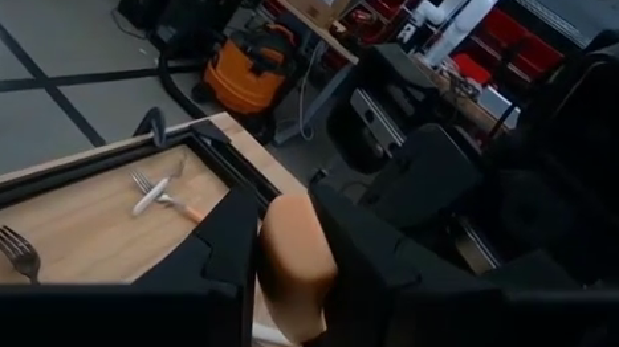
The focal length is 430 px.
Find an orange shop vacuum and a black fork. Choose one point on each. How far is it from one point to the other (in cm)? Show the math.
Orange shop vacuum: at (248, 81), depth ≈ 271.8 cm
Black fork: at (17, 249), depth ≈ 40.5 cm
Difference across the image ≈ 47.2 cm
Depth difference = 271.8 - 40.5 = 231.3 cm
Total distance = √(difference across the image² + depth difference²) = √(47.2² + 231.3²) = 236.1 cm
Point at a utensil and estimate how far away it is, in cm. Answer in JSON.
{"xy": [138, 178], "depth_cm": 59.0}
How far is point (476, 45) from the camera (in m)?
3.562
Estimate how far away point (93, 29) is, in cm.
271.4
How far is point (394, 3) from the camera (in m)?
3.659
